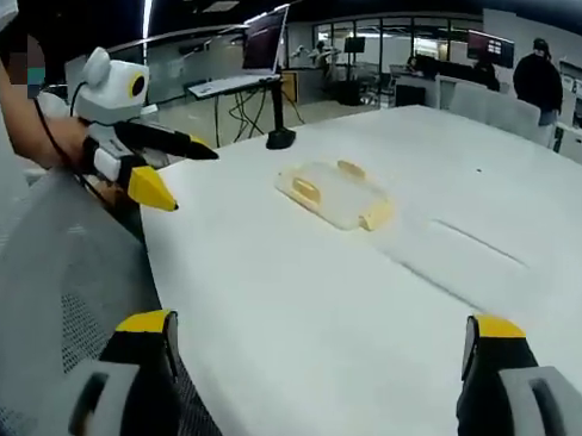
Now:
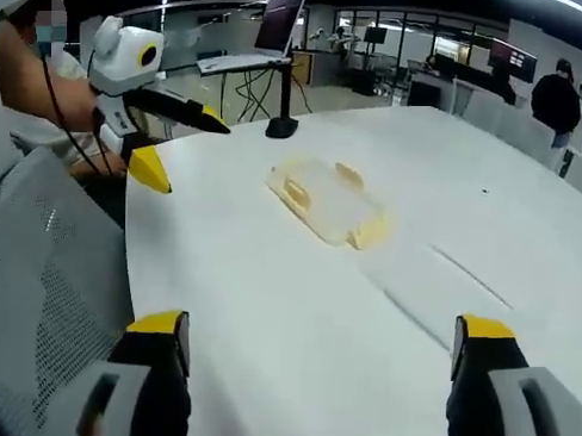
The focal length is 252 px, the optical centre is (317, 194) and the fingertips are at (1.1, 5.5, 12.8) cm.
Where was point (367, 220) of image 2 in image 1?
[375, 205]
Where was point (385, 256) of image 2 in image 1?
[396, 233]
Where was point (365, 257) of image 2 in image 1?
[377, 236]
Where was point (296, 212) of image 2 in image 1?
[307, 207]
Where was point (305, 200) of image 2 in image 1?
[316, 195]
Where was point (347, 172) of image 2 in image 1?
[350, 167]
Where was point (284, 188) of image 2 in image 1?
[293, 188]
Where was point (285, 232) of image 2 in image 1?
[298, 226]
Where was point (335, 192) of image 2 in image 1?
[341, 185]
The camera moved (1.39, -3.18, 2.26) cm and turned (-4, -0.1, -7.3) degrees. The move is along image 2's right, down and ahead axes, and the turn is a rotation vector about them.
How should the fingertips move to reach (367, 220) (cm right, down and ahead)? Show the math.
In image 1: (375, 205)
Lens distortion: small
With the camera's turn undone = (375, 205) rotated by (4, 0.1, 7.3) degrees = (375, 195)
Shift in y = 195 − 220 = -25 px
Pixels from centre = 195 − 194 = 1 px
Depth = (focal length × move down − pixels from centre × move ahead) ÷ shift = (252 × (-3.18) − 1 × 2.26) ÷ (-25) = (-801.36 − 2.26) ÷ (-25) = -803.62 ÷ (-25) = 32.1 cm
Right of the camera ≈ 6.5 cm
Down from the camera ≈ 3.5 cm
From the fingertips = (right, down, depth) − fingertips = (6.5, 3.5, 32.1) − (1.1, 5.5, 12.8) = (5.4, -2.0, 19.3) cm
Between the fingers? no
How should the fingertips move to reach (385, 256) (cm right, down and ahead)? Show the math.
In image 1: (396, 233)
Lens distortion: small
With the camera's turn undone = (396, 233) rotated by (4, 0.1, 7.3) degrees = (391, 225)
Shift in y = 225 − 256 = -31 px
Pixels from centre = 225 − 194 = 31 px
Depth = (focal length × move down − pixels from centre × move ahead) ÷ shift = (252 × (-3.18) − 31 × 2.26) ÷ (-31) = (-801.36 − 70.06) ÷ (-31) = -871.42 ÷ (-31) = 28.1 cm
Right of the camera ≈ 8.0 cm
Down from the camera ≈ 7.3 cm
From the fingertips = (right, down, depth) − fingertips = (8.0, 7.3, 28.1) − (1.1, 5.5, 12.8) = (6.9, 1.8, 15.3) cm
Between the fingers? no
